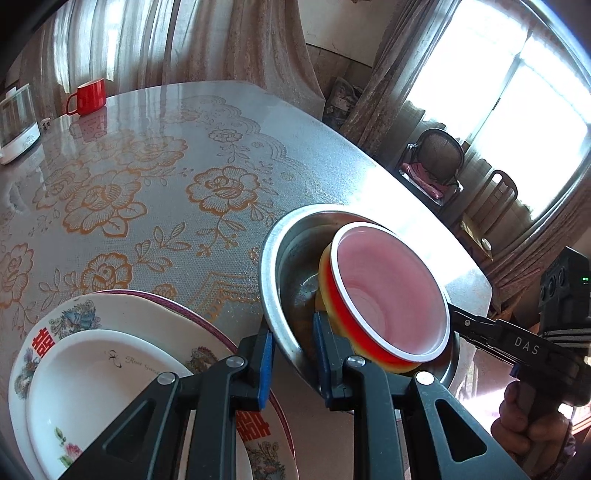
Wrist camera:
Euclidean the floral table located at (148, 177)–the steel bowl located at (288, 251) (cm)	21.7
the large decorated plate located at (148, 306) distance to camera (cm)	11.3
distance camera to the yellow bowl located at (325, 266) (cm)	13.3
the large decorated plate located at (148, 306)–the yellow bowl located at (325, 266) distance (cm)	10.9
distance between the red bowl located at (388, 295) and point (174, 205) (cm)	23.1
